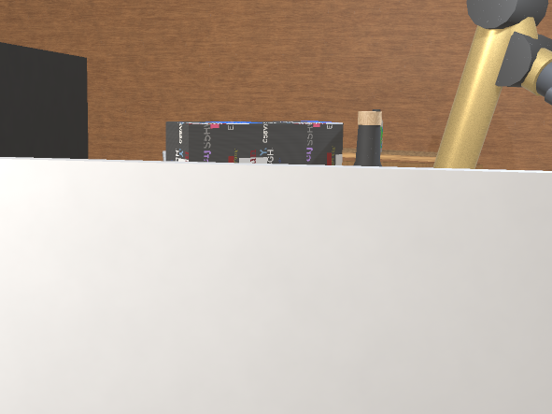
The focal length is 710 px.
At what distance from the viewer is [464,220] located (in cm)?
67.8

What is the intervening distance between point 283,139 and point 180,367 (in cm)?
29.6

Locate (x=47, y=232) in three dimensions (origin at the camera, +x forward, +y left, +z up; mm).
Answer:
(694, 226, -25)

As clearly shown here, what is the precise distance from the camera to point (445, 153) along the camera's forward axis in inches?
52.46

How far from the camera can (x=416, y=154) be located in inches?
98.63

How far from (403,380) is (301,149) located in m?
0.304

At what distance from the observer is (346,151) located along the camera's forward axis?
8.404ft

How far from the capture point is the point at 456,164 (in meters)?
1.327

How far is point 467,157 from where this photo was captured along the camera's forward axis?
1321mm

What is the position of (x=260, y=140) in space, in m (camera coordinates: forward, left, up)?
(0.826, 0.019, 0.078)

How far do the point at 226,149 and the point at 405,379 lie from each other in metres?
0.315

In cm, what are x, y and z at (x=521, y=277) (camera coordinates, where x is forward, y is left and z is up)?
(68.5, -23.5, -6.7)

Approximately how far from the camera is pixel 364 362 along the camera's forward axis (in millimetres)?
703

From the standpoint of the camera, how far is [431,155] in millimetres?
2479

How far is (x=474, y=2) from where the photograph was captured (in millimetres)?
1245
